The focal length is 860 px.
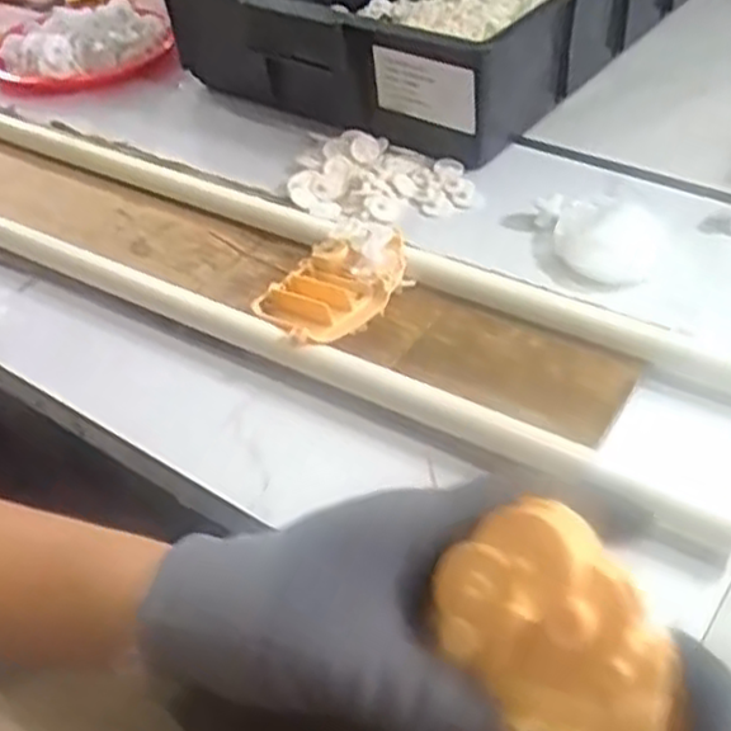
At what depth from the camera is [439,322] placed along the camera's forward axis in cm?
52.3

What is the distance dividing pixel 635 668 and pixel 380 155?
0.517 meters

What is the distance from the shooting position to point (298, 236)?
23.41 inches

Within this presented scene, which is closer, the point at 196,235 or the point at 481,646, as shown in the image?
the point at 481,646

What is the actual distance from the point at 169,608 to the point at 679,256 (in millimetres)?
405

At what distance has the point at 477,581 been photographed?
24.5 centimetres

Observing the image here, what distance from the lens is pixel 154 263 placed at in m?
0.595

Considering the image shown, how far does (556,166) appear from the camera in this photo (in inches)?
27.24

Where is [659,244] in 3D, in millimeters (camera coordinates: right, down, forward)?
(188, -77, 543)

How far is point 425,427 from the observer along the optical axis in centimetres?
45.6

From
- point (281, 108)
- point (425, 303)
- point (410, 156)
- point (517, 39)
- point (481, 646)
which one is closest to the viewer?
point (481, 646)

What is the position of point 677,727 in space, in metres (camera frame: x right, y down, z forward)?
(0.080, 0.094, 0.217)

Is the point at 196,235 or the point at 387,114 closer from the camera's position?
the point at 196,235

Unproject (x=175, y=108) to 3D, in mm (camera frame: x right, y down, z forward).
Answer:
(-176, -240, 819)

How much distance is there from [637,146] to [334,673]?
30.23 inches

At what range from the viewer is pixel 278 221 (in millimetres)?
604

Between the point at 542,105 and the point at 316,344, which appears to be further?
the point at 542,105

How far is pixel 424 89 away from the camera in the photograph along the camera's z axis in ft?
2.150

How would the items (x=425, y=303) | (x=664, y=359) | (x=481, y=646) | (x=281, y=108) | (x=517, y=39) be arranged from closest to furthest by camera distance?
(x=481, y=646) < (x=664, y=359) < (x=425, y=303) < (x=517, y=39) < (x=281, y=108)

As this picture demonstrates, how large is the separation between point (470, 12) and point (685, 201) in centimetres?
35.0

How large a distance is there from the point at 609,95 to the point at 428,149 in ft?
0.870

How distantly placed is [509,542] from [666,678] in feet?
0.178

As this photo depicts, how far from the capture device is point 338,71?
67.8 centimetres
